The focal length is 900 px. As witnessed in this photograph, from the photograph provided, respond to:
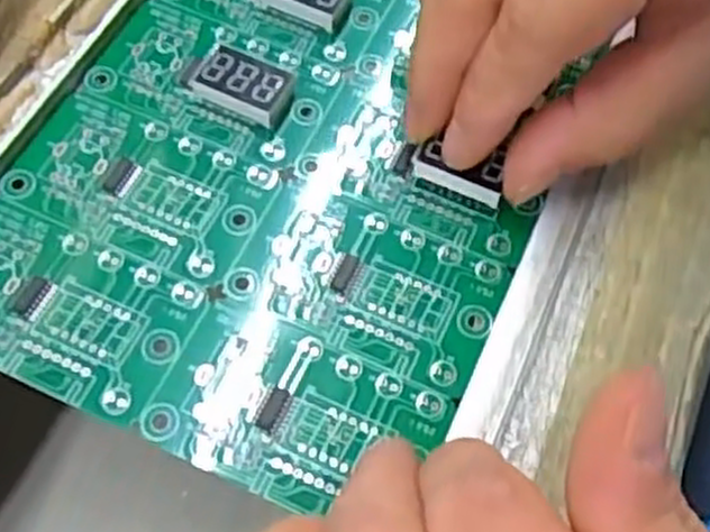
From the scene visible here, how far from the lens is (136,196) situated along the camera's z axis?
225 mm

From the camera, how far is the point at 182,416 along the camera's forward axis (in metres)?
0.20

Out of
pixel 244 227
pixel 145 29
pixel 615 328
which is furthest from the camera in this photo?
pixel 145 29

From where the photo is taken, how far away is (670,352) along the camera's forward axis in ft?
0.65

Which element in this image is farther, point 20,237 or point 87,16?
point 87,16

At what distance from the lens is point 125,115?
236mm

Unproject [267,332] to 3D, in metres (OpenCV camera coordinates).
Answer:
(-0.020, 0.015, 0.210)

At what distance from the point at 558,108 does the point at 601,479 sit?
9.6 cm

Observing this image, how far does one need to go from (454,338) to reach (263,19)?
108 mm

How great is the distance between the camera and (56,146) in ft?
0.76

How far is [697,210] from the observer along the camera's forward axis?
0.709ft

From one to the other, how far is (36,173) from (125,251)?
0.03 metres

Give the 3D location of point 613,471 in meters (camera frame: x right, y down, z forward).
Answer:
(0.039, 0.031, 0.135)

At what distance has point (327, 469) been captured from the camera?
0.20 meters

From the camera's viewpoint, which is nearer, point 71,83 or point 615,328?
point 615,328

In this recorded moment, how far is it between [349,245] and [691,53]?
0.09 m

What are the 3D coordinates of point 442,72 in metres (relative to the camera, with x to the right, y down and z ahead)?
(0.020, -0.044, 0.203)

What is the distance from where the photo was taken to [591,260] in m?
0.21

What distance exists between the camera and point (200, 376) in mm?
204

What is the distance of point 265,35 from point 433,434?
12.1 cm

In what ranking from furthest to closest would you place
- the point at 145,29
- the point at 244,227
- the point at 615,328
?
the point at 145,29
the point at 244,227
the point at 615,328

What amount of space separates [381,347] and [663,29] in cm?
9.4

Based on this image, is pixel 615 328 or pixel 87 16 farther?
pixel 87 16
